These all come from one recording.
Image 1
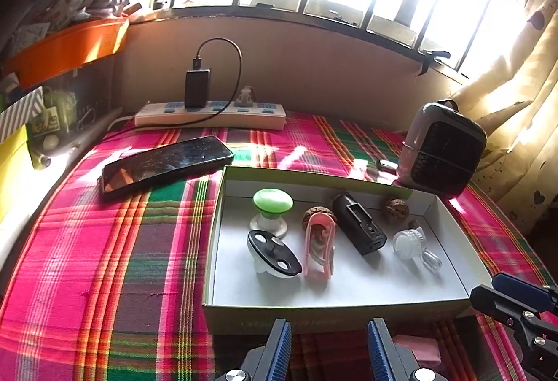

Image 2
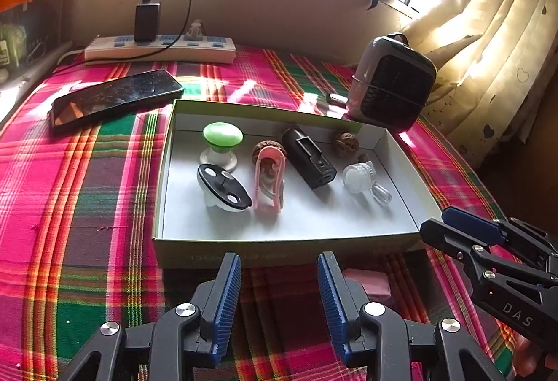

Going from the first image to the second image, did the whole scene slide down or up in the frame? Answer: up
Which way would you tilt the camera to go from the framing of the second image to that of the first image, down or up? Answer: up
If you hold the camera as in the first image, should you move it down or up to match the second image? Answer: down
